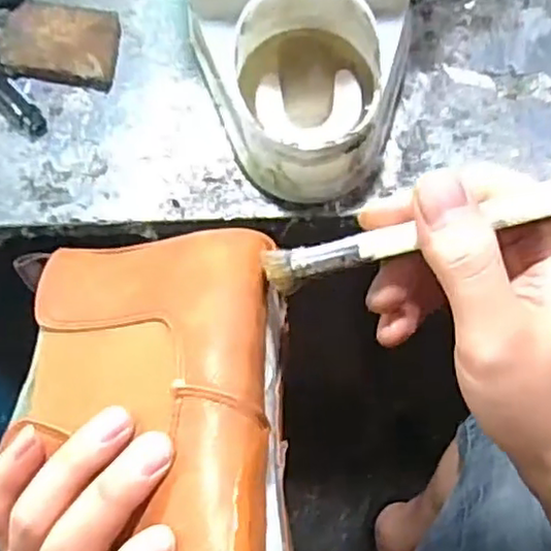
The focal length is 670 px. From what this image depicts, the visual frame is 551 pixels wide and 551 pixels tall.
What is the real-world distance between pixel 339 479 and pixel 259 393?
2.623ft

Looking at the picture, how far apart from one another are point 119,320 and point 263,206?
180mm

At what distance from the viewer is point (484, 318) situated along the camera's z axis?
23.8 cm

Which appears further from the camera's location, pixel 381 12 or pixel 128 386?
pixel 381 12

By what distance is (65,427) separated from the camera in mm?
284

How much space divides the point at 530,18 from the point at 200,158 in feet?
0.825

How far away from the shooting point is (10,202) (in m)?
0.462

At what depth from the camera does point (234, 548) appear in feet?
0.742

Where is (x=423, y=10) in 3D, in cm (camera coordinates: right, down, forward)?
(10.5, -17.7, 49.8)

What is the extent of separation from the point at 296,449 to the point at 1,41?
0.741 m

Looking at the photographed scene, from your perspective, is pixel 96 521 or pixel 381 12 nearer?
pixel 96 521

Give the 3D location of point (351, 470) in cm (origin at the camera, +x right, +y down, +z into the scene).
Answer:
(12.2, 31.1, 101.5)

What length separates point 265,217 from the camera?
45.8cm

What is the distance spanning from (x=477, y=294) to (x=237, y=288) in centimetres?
10.3

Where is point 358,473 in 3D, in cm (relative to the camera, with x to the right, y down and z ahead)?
(13.3, 31.5, 101.1)

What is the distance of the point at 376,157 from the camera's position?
45.8 centimetres

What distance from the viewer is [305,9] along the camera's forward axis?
423 mm

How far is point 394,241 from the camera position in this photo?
0.261 m

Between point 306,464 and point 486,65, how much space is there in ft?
2.332

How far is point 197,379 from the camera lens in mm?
267

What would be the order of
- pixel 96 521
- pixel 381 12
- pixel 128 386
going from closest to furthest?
pixel 96 521
pixel 128 386
pixel 381 12

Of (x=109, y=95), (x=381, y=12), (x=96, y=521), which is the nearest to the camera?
(x=96, y=521)

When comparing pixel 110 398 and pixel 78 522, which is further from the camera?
pixel 110 398
